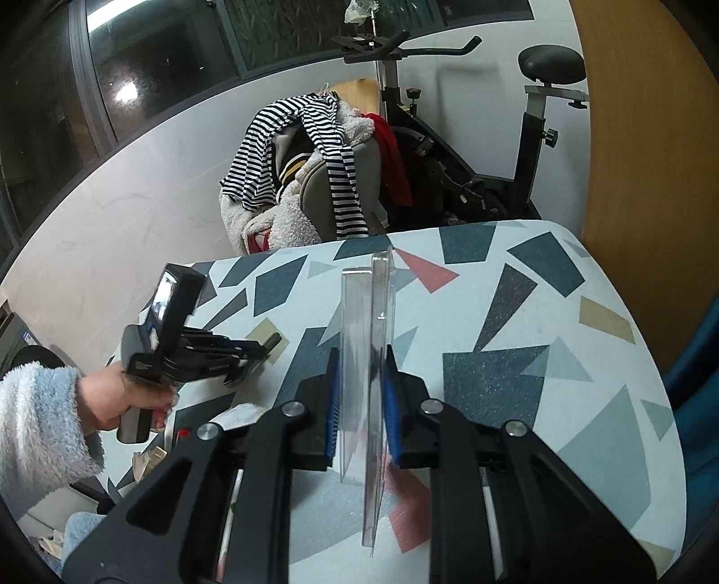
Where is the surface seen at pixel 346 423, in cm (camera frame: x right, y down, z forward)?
(-0.6, 5.7, 10.8)

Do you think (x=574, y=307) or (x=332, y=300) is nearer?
(x=574, y=307)

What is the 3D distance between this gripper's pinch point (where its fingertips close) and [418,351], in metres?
0.175

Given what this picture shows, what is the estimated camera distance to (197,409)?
0.983 feet

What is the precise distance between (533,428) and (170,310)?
1.118ft

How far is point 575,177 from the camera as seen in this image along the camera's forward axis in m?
0.704

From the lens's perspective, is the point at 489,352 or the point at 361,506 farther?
the point at 489,352

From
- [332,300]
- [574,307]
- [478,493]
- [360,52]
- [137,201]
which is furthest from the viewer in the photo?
[137,201]

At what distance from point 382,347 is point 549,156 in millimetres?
1074

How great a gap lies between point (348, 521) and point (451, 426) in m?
0.187

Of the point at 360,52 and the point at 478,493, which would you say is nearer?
the point at 478,493

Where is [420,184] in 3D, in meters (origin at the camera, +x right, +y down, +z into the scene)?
(0.225, -0.388, 0.963)

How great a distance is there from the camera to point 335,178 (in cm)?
66.0

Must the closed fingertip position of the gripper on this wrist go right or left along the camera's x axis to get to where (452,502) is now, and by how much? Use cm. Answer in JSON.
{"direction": "right", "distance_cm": 1.8}

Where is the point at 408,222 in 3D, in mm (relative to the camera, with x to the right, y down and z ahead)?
(183, -247, 1006)

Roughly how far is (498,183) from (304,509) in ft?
3.004

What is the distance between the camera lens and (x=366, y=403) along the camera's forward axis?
0.103m

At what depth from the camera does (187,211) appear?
97.9cm

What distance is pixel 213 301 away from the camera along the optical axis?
0.499 metres

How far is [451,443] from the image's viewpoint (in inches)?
2.43

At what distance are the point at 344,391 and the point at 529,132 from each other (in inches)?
31.67

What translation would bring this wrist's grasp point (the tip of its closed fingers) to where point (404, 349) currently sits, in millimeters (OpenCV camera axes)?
(48, 31, 167)

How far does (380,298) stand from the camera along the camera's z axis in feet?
0.316

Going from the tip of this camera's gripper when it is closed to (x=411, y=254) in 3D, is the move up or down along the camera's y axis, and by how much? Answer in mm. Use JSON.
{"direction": "up", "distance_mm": 91}

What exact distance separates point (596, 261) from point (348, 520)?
50.5 centimetres

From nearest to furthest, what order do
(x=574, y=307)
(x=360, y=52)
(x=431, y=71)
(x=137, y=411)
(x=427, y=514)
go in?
(x=427, y=514) → (x=137, y=411) → (x=574, y=307) → (x=360, y=52) → (x=431, y=71)

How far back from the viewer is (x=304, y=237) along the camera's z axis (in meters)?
0.668
